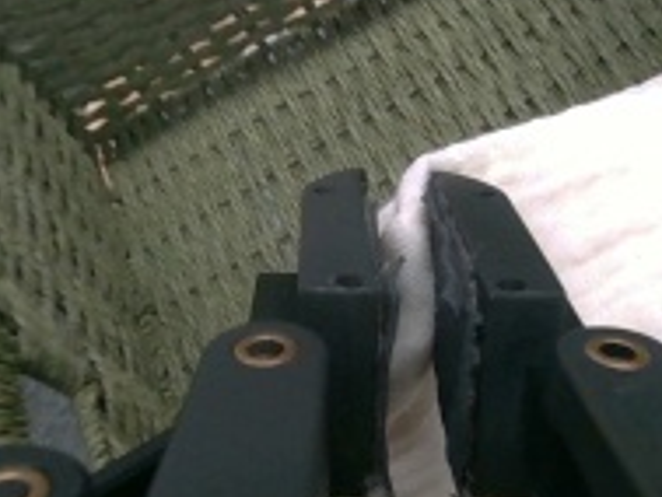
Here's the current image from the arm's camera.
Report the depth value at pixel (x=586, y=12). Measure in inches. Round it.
around 11in
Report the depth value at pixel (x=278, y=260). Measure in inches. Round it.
around 11in
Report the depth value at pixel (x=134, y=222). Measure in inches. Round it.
around 12in
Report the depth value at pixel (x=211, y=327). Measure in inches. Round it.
around 11in
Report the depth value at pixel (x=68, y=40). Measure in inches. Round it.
around 11in
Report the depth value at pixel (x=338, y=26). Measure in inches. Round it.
around 13in
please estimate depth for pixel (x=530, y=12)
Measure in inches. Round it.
around 12in
